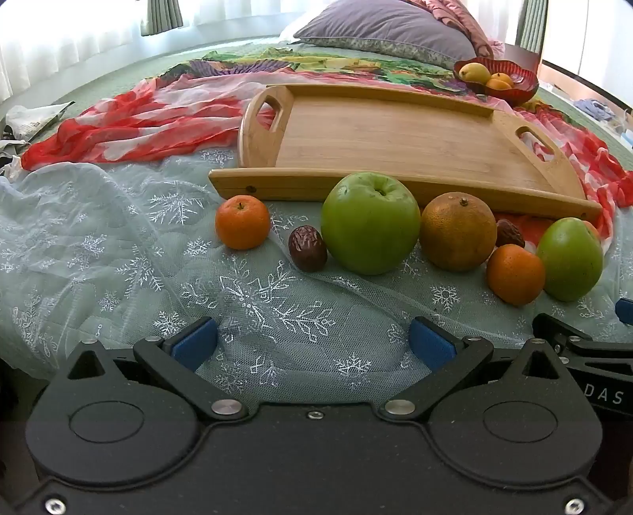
**Question:** Need depth of point <230, 191> from the camera.
**Answer:** The depth at point <230, 191> is 208 mm.

**Question:** Need depth of point <432, 141> from the camera.
**Answer:** The depth at point <432, 141> is 284 mm.

**Question:** Need depth of point <484, 216> from the camera.
**Answer:** The depth at point <484, 216> is 153 mm.

**Question:** Need depth of point <430, 285> from the camera.
**Answer:** The depth at point <430, 285> is 163 mm.

